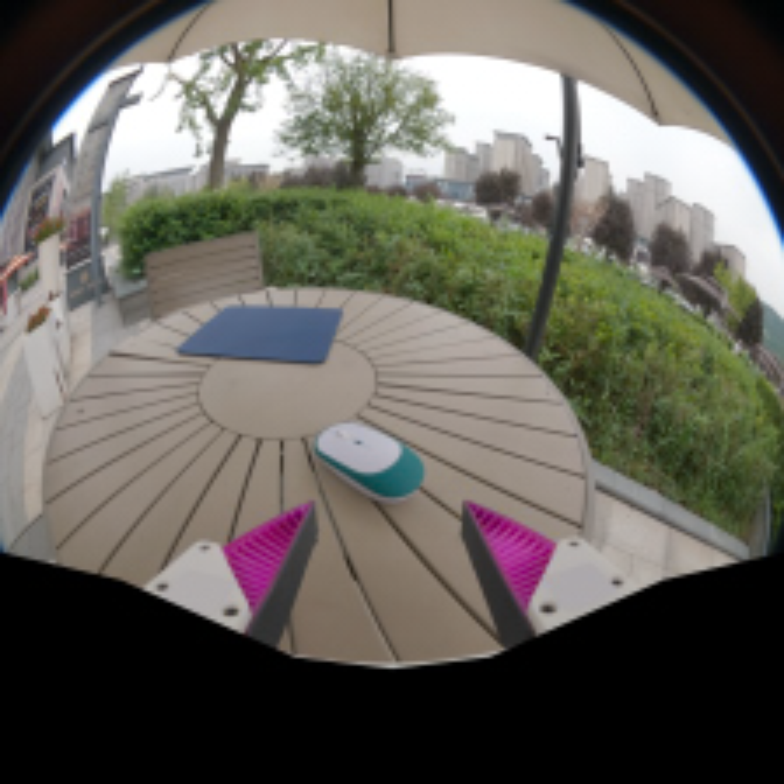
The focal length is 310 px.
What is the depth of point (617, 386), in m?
1.322
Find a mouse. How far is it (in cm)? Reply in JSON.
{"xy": [372, 463], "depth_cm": 24.1}
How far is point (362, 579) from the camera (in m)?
0.184
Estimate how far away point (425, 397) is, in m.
0.374
